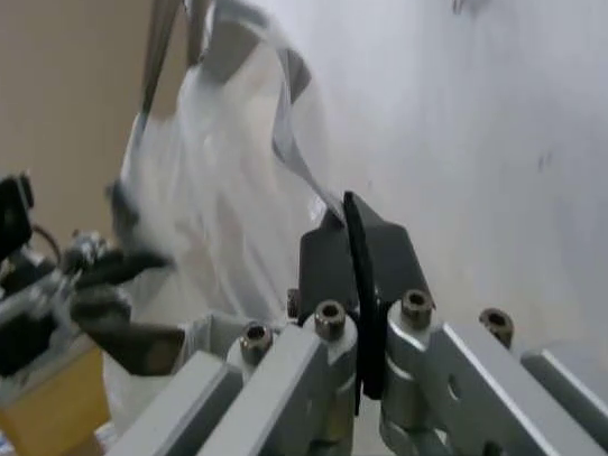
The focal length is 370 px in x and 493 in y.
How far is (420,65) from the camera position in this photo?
42.2cm

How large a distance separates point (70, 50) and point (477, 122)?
7.422 feet

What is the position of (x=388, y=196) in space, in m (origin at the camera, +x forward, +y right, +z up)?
(0.565, 0.131, 0.037)

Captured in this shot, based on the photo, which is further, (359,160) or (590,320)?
(359,160)

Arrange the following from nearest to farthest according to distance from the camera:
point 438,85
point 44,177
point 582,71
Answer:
point 582,71 < point 438,85 < point 44,177

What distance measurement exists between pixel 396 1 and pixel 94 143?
7.001 feet

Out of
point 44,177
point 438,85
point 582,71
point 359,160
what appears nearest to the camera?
point 582,71

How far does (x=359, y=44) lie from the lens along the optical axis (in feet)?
1.624

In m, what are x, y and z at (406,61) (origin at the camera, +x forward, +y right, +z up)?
(0.437, 0.125, 0.153)

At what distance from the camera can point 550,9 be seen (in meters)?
0.289

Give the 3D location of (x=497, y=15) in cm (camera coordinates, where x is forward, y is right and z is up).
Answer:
(32.6, 17.8, 14.7)

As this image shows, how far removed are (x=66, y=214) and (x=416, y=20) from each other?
2.220 metres

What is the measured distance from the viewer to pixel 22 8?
1.849 meters

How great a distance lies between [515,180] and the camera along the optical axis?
1.222 feet

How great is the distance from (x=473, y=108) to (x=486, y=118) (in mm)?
15

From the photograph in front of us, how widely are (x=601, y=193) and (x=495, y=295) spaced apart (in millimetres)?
169

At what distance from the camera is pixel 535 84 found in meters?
0.321

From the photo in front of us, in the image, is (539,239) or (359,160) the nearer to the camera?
(539,239)

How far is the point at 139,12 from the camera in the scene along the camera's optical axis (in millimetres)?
2155

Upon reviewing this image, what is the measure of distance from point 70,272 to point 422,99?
0.386 metres

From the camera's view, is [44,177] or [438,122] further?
[44,177]

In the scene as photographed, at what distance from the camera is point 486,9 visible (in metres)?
0.332

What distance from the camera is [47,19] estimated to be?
6.259 feet
